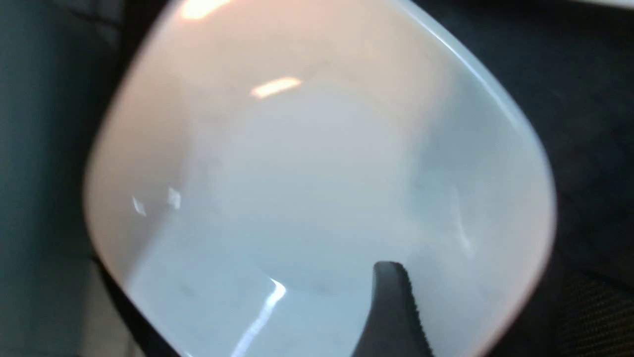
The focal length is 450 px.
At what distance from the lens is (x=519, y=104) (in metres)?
0.124

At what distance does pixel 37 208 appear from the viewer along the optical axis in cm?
14.2

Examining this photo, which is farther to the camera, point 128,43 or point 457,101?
point 128,43

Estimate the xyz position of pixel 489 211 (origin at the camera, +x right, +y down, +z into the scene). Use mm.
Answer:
(45, 7, 119)

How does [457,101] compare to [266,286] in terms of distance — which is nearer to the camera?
[457,101]

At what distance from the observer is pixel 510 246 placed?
0.114 metres

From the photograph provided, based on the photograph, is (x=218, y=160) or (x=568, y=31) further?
(x=218, y=160)

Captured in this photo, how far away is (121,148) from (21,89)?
0.033m

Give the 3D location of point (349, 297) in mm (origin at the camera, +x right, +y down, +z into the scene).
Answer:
(10, 36, 143)

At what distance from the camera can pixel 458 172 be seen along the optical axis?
0.126m

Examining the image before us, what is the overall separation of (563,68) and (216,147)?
10.6 cm

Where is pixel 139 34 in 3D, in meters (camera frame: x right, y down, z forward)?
(-0.060, -0.050, 0.151)

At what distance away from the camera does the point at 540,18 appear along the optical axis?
0.120 m

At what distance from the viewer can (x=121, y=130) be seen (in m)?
0.149

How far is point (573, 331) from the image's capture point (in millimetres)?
104

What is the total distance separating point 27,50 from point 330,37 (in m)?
0.085

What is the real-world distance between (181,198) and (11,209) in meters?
0.048

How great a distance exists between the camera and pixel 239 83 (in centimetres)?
14.5

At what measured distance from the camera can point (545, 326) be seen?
12.9 cm

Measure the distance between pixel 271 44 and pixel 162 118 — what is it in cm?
4.5

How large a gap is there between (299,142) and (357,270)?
4.5cm
